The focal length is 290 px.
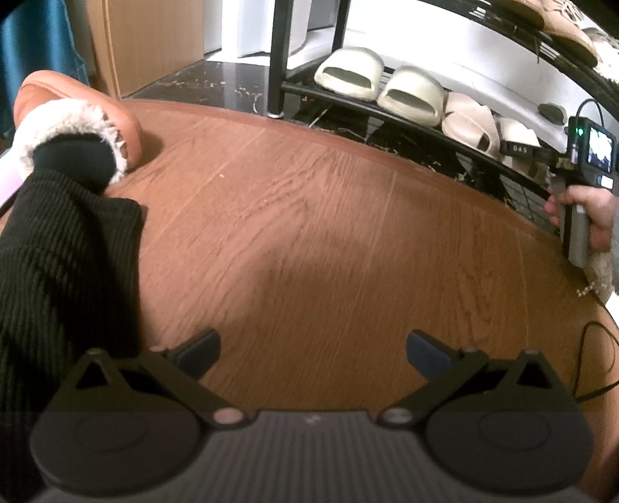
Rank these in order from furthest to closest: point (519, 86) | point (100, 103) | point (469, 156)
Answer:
point (519, 86) > point (469, 156) > point (100, 103)

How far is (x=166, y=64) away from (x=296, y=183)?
54.4cm

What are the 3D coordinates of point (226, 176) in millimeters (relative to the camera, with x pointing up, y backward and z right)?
(99, -311, -98)

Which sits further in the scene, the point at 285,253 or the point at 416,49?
the point at 416,49

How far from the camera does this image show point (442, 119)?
0.391 m

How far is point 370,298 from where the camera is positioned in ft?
0.794

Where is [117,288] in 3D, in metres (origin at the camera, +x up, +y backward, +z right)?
(-0.022, -0.198, -0.161)

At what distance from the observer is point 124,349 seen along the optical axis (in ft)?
0.568

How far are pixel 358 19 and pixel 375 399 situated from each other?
5.932 ft

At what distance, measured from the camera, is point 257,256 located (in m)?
0.252

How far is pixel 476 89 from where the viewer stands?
835 mm

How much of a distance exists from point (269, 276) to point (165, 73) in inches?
24.83

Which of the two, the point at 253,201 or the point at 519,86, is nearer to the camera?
the point at 253,201

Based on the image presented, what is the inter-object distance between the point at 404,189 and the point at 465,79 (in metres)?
1.069

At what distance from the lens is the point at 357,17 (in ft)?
3.883

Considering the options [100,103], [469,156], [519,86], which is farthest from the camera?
[519,86]

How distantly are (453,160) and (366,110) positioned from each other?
0.172m

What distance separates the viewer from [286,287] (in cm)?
23.8

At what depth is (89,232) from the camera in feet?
0.629

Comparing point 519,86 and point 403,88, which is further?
point 519,86

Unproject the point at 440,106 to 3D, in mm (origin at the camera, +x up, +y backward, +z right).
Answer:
(253, -383, 210)

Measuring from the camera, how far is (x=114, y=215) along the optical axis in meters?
0.231

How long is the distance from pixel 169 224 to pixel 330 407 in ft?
0.735
